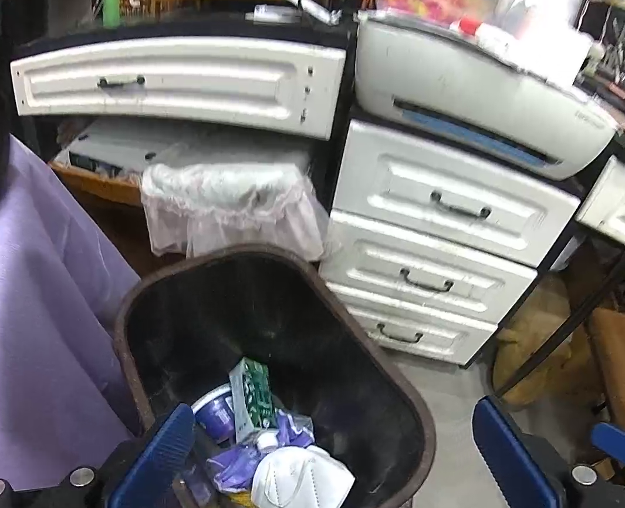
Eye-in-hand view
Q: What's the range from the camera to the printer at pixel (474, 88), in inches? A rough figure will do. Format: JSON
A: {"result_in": 16}
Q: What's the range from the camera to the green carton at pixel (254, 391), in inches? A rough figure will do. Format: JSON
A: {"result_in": 19}
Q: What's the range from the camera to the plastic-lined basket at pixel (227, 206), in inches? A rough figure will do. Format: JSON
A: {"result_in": 25}
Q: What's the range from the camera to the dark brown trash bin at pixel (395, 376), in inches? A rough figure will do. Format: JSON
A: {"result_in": 11}
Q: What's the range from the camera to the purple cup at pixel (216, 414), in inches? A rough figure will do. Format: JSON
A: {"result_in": 18}
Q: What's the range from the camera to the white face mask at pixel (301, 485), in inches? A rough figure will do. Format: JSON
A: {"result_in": 15}
